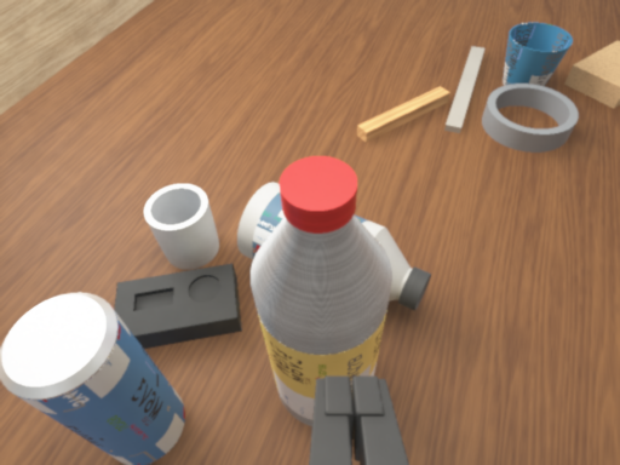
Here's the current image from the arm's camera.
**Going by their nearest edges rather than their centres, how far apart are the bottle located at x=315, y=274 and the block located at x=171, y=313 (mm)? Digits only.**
40

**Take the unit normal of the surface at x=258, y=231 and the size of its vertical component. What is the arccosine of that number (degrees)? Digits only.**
50

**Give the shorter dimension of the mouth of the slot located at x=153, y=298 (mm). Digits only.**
16

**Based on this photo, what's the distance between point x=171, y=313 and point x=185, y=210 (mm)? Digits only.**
100

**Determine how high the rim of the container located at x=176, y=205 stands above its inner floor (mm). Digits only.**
52

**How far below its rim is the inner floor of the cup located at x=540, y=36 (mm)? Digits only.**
56

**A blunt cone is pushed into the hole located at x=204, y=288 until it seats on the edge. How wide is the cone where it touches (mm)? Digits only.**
26

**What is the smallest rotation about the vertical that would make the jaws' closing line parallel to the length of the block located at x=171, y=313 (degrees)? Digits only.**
11

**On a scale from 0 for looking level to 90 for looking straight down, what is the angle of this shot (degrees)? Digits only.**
51

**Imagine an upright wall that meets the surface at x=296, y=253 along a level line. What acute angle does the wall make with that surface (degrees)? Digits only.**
29

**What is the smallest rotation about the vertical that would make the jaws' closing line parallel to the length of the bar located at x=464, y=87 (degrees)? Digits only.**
69

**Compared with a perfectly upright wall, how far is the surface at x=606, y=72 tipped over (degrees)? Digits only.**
89

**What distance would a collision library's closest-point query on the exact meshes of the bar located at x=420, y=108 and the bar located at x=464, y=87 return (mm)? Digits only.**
7

